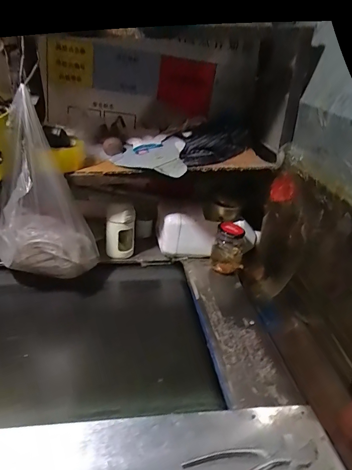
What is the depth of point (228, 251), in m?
0.93
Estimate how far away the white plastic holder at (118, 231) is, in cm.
96.7
